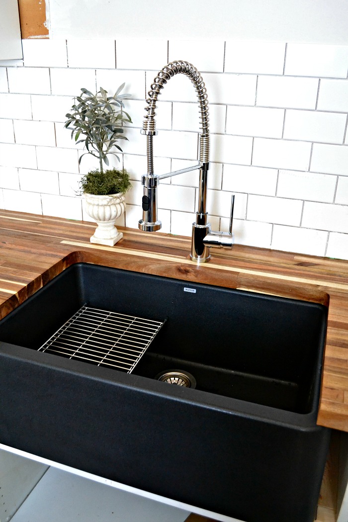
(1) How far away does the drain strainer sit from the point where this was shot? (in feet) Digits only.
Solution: 5.7
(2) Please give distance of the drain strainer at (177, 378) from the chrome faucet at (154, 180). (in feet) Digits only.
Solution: 1.6
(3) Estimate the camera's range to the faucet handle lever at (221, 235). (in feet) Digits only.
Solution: 5.7
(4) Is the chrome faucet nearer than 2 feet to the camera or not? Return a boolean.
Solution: false
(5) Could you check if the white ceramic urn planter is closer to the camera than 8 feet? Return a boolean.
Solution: true
